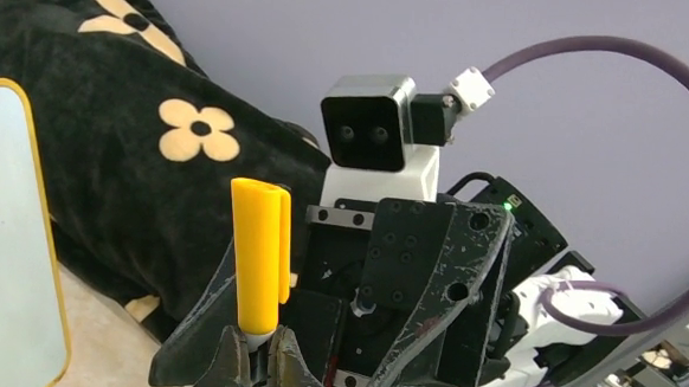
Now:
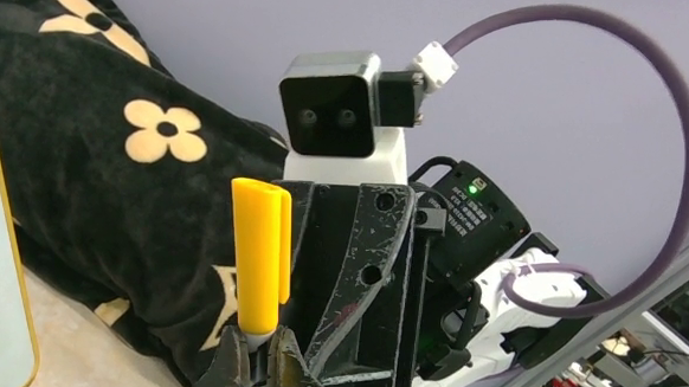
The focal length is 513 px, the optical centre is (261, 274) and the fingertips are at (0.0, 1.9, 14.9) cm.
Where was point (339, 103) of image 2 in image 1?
[372, 121]
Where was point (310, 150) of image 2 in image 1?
[349, 163]
